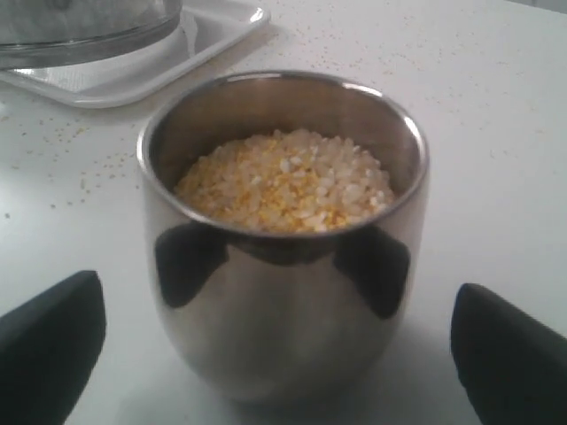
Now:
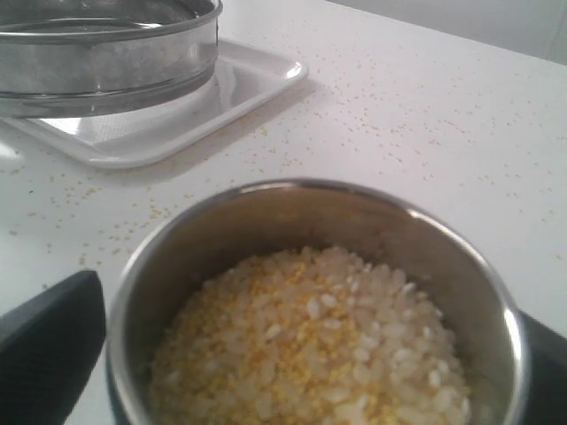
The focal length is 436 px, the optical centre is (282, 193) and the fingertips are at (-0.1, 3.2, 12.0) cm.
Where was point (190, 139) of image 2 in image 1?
[166, 79]
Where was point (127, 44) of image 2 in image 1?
out of view
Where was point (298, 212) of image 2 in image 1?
[269, 102]
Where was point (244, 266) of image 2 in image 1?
[229, 145]
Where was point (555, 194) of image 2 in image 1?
[492, 107]
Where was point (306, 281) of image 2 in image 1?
[278, 150]
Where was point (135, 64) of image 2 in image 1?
[106, 11]
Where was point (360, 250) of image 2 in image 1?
[319, 130]
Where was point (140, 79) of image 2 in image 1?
[112, 26]
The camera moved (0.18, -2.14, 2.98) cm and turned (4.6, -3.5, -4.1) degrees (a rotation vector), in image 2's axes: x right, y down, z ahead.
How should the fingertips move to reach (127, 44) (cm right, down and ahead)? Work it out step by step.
In image 1: out of view, so can't triangulate
Depth: about 24.9 cm
Right of the camera = (x - centre x) * depth / focal length = (127 - 282) * 24.9 / 436 = -8.9 cm
Down from the camera = (y - centre y) * depth / focal length = (44 - 193) * 24.9 / 436 = -8.5 cm
Offset = (right, down, depth) - fingertips = (-8.9, -8.5, 24.9) - (-0.1, 3.2, 12.0) = (-8.8, -11.7, 12.9) cm
Would closing now pinch that exact spot? no
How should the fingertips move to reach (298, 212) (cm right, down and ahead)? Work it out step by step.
In image 1: (269, 102)
Lens distortion: small
With the camera's turn undone = (269, 102) rotated by (-4.6, 3.5, 4.1) degrees = (301, 138)
Shift in y = 138 - 212 = -74 px
Pixels from centre = 138 - 193 = -55 px
Depth = (focal length * move down - pixels from centre * move ahead) / shift = (436 * (-2.14) - (-55) * 2.98) / (-74) = (-933.04 - (-163.9)) / (-74) = -769.14 / (-74) = 10.4 cm
Right of the camera = (x - centre x) * depth / focal length = (298 - 282) * 10.4 / 436 = 0.4 cm
Down from the camera = (y - centre y) * depth / focal length = (212 - 193) * 10.4 / 436 = 0.5 cm
Offset = (right, down, depth) - fingertips = (0.4, 0.5, 10.4) - (-0.1, 3.2, 12.0) = (0.5, -2.7, -1.6) cm
Would closing now pinch that exact spot? no
